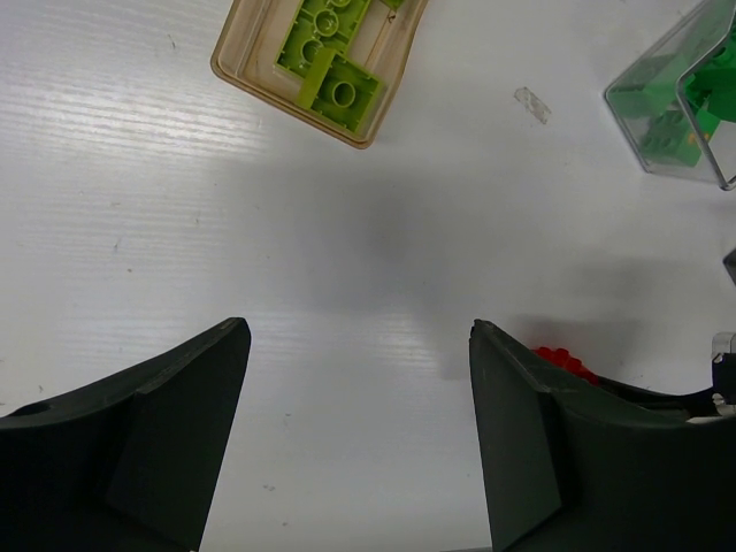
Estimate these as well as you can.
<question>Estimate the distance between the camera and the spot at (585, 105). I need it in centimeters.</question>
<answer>approximately 30.1 cm</answer>
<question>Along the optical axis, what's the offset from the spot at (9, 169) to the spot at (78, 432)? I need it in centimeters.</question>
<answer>approximately -18.2 cm</answer>
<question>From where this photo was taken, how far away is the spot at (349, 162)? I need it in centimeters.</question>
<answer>approximately 28.3 cm</answer>
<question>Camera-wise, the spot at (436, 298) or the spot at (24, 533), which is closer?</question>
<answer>the spot at (24, 533)</answer>
